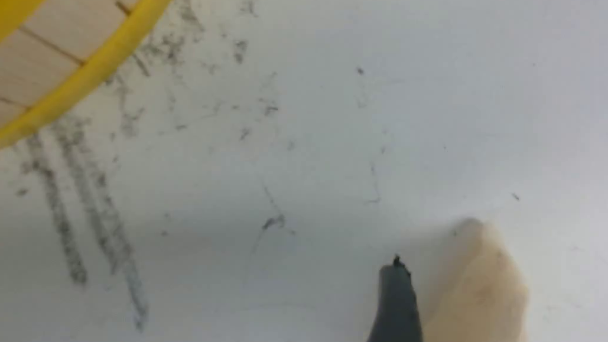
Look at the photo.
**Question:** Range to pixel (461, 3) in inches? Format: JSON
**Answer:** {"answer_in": 6.5}

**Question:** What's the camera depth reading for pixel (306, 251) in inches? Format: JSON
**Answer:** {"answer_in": 6.3}

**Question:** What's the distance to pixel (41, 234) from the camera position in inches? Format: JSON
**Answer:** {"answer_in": 6.4}

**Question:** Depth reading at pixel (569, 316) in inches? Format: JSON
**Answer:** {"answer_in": 6.3}

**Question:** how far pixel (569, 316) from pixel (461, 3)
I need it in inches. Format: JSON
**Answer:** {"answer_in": 3.9}

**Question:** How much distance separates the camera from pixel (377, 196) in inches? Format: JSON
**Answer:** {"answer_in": 6.4}

